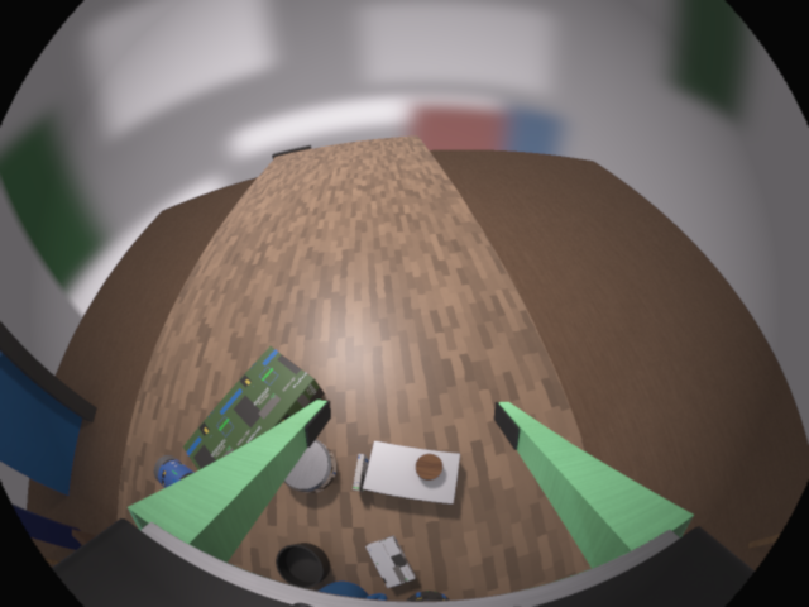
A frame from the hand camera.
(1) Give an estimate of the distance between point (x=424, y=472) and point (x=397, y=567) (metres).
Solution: 0.140
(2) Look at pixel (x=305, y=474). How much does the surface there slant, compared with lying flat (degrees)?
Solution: 0
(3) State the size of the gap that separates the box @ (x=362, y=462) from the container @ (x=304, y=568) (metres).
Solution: 0.109
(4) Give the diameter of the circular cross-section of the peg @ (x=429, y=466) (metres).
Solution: 0.036
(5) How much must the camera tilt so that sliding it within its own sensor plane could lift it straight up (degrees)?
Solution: 48
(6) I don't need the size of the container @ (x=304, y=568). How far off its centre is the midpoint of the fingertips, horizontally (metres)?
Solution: 0.221
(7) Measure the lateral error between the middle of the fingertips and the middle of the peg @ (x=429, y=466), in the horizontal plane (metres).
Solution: 0.017
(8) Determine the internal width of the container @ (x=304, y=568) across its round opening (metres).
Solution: 0.062
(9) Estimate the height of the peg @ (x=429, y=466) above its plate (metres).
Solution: 0.016
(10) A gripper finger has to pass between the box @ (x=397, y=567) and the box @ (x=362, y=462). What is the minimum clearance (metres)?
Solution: 0.077
